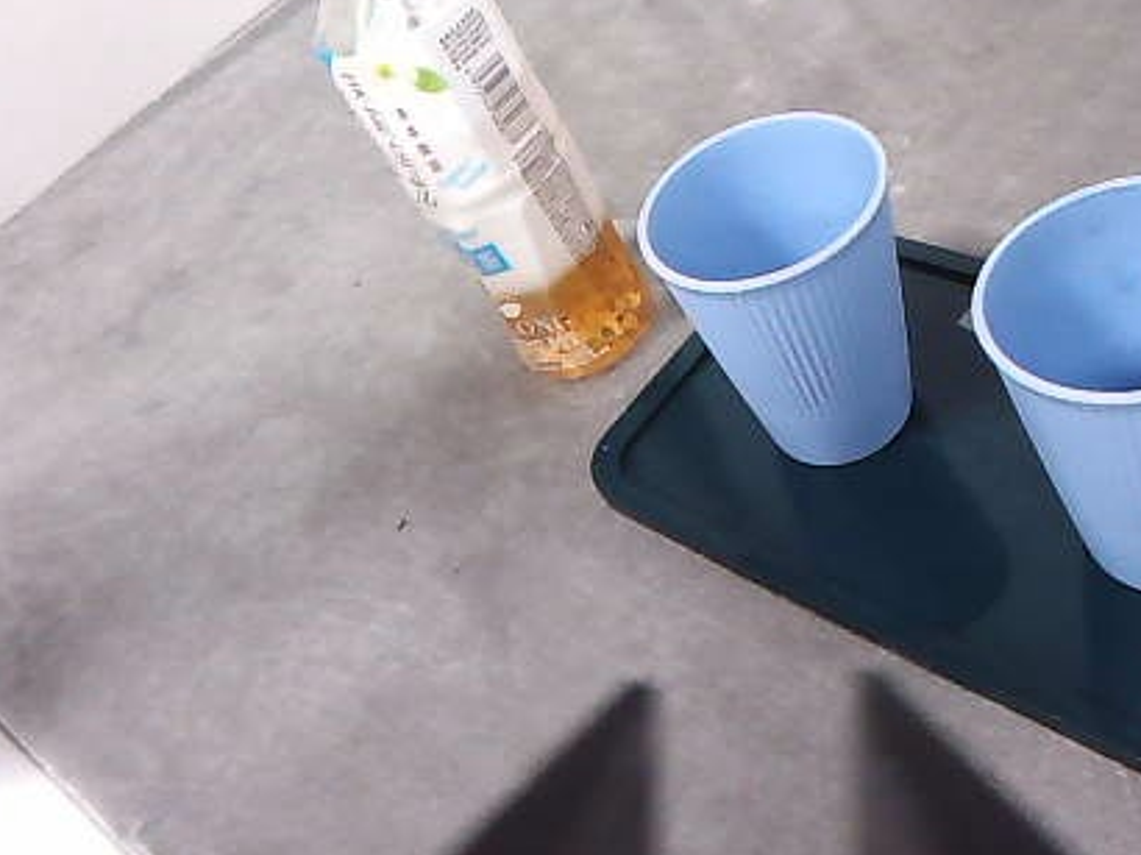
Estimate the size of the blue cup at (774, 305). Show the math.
Actual span ≈ 11.9 cm
Edges: (753, 120), (792, 455)
Span in the image = sqrt((792 - 753)^2 + (455 - 120)^2) = 337 px
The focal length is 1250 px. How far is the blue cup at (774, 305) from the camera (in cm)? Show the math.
Depth = focal length * actual span / span in the image = 1250 * 11.9 / 337 = 44.1 cm
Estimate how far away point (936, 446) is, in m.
0.448
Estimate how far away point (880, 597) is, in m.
0.416
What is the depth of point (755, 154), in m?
0.429
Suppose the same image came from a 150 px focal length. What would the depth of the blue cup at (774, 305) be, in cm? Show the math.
Depth = focal length * actual span / span in the image = 150 * 11.9 / 337 = 5.3 cm
